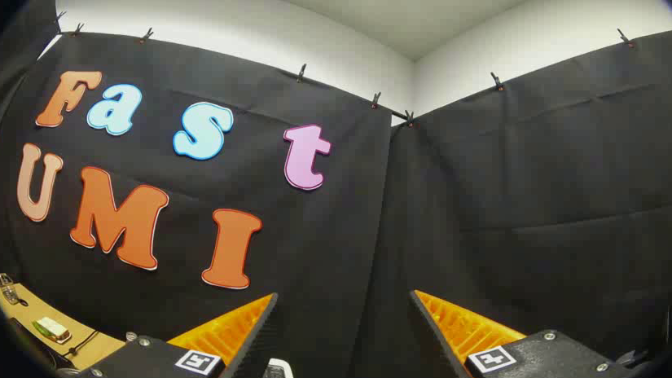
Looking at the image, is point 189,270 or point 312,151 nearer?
point 189,270

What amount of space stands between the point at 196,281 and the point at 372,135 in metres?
1.060

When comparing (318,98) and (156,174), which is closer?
(156,174)

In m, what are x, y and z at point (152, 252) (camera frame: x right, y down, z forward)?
(-0.613, 0.243, 0.692)

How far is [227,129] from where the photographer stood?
0.945m

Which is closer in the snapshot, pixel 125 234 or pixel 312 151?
pixel 125 234

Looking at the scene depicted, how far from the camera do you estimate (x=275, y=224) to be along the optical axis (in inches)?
36.49

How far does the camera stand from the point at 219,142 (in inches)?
36.19

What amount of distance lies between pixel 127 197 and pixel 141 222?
12.1 cm

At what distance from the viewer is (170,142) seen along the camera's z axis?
2.730ft

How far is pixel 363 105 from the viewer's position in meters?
1.307

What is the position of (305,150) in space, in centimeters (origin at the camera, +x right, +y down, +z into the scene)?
(-12.9, -18.2, 106.9)

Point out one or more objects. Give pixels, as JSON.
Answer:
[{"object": "small bottle", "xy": [6, 287]}]

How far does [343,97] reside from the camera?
127.0cm

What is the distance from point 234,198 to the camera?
0.886 metres

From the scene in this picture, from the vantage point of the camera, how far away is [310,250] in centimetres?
95.3

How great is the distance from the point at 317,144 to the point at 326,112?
0.215 metres

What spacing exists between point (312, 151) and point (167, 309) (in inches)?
35.58
